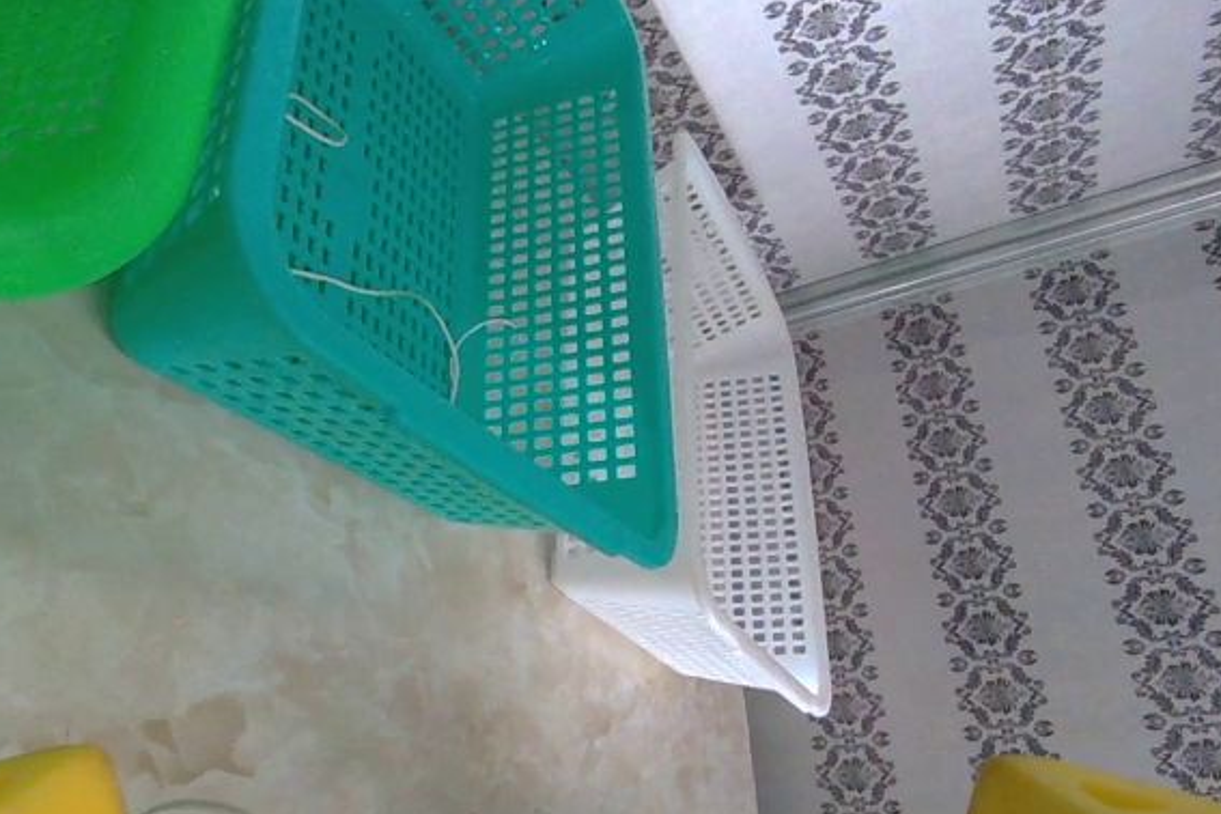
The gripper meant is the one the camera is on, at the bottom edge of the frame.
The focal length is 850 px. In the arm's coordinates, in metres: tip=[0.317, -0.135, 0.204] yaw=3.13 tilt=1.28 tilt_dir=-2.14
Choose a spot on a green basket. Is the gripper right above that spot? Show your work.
Green basket: pixel (13, 156)
Where the gripper would land: left of the picture
Error right in the picture ≈ -0.031 m (as if seen from straight overhead; perspective puts the point's pixel right of the landing spot)
Error up in the picture ≈ 0.141 m
Picture right, in the arm's axes = (cos(yaw), sin(yaw)) = (cos(3.13), sin(3.13)) = (-1.000, 0.012)
Picture up, in the arm's axes = (-sin(yaw), cos(yaw)) = (-0.012, -1.000)
Move = error right * picture right + error up * picture up = -0.031 * (-1.000, 0.012) + 0.141 * (-0.012, -1.000) = (0.029, -0.141) m
Target = tip + move = (0.317, -0.135) + (0.029, -0.141) = (0.346, -0.276) m
Distance to move = sqrt(0.029^2 + (-0.141)^2) = 0.144 m
Lined up (within 0.02 m)? 0.144 >= 0.02, so no
